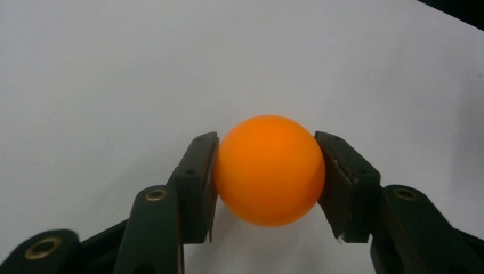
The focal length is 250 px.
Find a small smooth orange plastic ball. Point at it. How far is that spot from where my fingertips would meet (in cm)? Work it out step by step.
Where the fingertips would meet: at (263, 153), depth: about 11.4 cm
Small smooth orange plastic ball: at (269, 169), depth: about 7.3 cm
Forward = object depth - fingertip depth = 7.3 - 11.4 = -4.1 cm
Right of the fingertips: about -0.1 cm
Down from the fingertips: about 0.2 cm
Straight-line distance = sqrt(forward^2 + right^2 + down^2) = sqrt((-4.1)^2 + (-0.1)^2 + 0.2^2) = 4.1 cm
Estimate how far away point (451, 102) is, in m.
0.20
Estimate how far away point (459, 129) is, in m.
0.19
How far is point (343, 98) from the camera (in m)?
0.18
